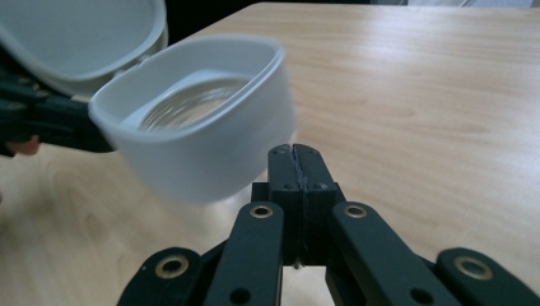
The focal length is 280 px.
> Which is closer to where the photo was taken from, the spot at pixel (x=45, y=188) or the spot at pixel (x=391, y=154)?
the spot at pixel (x=391, y=154)
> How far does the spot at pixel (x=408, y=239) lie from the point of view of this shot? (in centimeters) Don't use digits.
fifteen centimetres
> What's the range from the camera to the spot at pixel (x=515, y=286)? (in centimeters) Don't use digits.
five centimetres
